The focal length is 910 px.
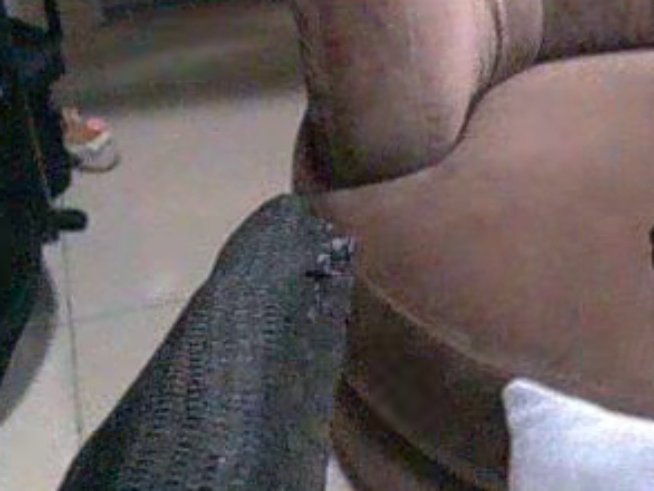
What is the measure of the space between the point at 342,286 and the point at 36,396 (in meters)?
1.066

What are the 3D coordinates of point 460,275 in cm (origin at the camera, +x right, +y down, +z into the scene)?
(10.1, 2.2, 68.7)

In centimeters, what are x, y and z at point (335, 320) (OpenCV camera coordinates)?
(0.1, 0.7, 9.2)

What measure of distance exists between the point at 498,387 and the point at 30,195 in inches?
31.83

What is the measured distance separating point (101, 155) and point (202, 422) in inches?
55.10

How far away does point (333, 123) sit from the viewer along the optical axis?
0.739 metres

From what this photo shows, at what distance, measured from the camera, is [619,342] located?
62.3cm

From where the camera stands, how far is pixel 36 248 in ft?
3.696

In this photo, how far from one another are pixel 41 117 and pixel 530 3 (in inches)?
28.64

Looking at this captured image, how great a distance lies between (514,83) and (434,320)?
0.335m

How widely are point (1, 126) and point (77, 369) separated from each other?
0.334m

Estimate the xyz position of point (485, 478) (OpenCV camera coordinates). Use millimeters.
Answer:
(125, 182, 720)

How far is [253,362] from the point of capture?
0.072m

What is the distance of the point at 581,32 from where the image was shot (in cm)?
93.8

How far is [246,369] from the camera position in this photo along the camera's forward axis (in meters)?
0.071

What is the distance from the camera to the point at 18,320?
1.085 m

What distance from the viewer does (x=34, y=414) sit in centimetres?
107.8

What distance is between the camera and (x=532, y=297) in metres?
0.658
